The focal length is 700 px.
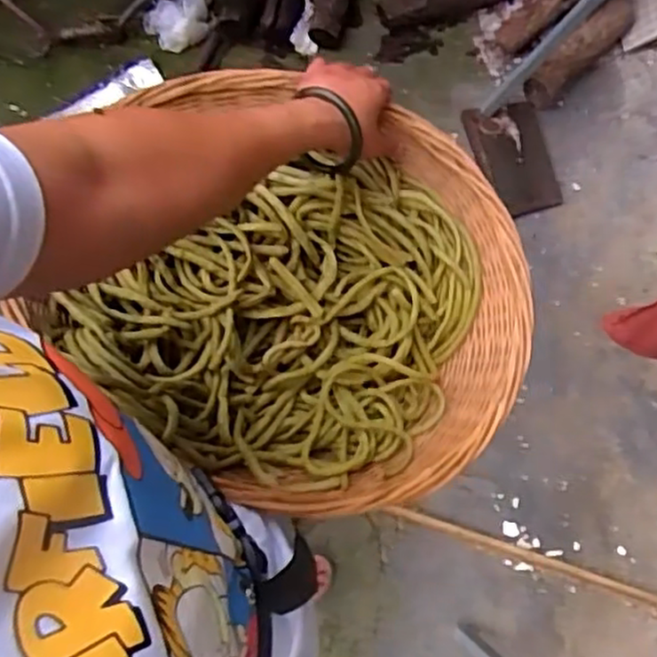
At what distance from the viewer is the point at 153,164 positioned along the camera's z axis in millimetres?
421

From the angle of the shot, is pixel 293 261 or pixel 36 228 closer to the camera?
pixel 36 228

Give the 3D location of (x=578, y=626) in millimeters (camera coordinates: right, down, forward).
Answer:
(507, 604, 1362)

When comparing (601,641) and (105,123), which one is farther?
(601,641)

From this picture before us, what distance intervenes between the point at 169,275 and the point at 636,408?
1231mm

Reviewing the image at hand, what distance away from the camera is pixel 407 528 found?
4.784 feet

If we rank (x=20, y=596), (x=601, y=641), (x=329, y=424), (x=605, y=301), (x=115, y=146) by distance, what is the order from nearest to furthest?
(x=20, y=596) → (x=115, y=146) → (x=329, y=424) → (x=601, y=641) → (x=605, y=301)

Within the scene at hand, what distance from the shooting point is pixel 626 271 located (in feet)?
5.315

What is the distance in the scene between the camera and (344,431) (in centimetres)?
62.9

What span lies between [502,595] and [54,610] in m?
1.320

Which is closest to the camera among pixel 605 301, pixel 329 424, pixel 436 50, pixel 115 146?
pixel 115 146

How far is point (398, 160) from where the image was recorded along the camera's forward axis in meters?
0.687

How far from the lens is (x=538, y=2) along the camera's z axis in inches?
68.08

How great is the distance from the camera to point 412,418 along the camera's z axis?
0.644m

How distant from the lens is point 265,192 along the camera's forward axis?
675 mm

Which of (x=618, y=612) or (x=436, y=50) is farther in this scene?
(x=436, y=50)

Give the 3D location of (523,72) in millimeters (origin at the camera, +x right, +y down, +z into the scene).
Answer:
(448, -586, 1609)

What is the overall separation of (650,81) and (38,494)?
6.177 ft

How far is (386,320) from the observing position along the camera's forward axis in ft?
2.228

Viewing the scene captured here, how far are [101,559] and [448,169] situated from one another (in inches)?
19.93

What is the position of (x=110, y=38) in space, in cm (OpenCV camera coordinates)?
(-60.0, -80.1, 203.1)

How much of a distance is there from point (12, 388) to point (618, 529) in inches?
56.28

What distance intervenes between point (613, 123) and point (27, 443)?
5.679 ft
